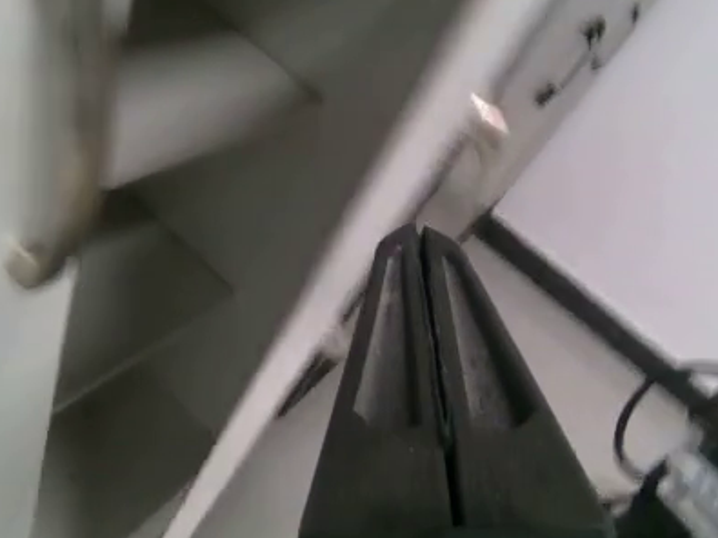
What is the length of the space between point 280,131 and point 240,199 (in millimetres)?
72

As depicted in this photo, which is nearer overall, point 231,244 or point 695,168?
point 231,244

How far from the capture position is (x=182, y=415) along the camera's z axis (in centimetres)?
62.7

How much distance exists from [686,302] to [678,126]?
0.39 m

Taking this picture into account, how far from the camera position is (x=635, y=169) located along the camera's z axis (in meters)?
1.20

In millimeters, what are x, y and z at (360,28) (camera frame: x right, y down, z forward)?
(1, -147, 358)

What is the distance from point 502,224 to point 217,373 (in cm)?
98.2

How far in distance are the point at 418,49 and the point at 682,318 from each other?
3.856 ft

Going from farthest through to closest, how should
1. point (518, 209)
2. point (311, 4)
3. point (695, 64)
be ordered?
point (518, 209)
point (695, 64)
point (311, 4)

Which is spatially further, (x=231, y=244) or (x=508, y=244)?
(x=508, y=244)

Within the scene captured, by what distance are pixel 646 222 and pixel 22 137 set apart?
1282 mm

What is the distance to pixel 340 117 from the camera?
390mm

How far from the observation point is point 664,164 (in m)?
1.17

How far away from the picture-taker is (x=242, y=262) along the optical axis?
48.9 cm

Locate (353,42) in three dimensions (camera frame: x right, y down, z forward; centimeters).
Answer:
(-0.4, -14.0, 36.3)

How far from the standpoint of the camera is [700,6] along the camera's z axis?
102.9 cm

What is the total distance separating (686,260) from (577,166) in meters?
0.30

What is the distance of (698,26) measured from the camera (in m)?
1.04

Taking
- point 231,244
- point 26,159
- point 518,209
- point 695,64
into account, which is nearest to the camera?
point 26,159

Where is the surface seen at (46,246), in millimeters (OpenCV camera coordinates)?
(-98, -7, 183)

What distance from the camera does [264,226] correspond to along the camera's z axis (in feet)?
1.52

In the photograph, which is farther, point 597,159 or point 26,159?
point 597,159

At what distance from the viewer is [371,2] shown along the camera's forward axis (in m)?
0.35
